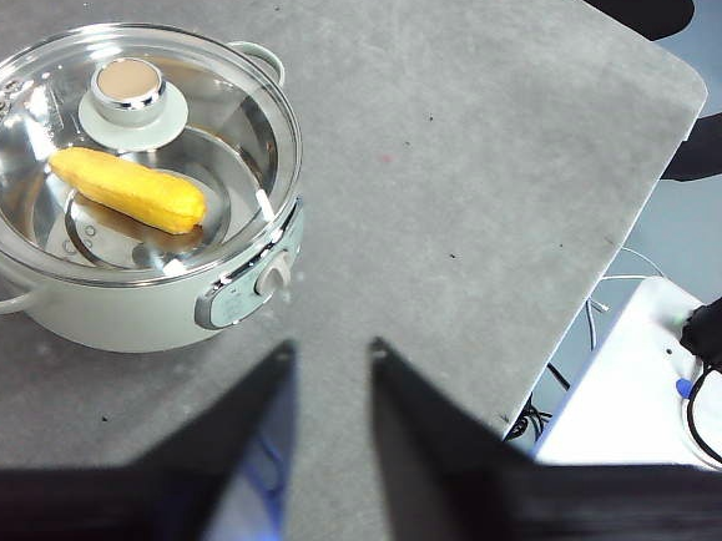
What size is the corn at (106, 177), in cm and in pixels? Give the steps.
Real span ≈ 12.8 cm
Edge pixels: (50, 155), (202, 216)
Apparent span = sqrt((202 - 50)^2 + (216 - 155)^2) = 164 px
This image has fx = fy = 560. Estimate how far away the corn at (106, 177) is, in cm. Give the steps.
Depth = focal length * real span / apparent span = 560 * 12.8 / 164 = 43.7 cm
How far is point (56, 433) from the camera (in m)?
0.430
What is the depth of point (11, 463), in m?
0.415
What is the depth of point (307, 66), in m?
0.674
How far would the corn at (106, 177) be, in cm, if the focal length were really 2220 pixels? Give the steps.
Depth = focal length * real span / apparent span = 2220 * 12.8 / 164 = 173.3 cm
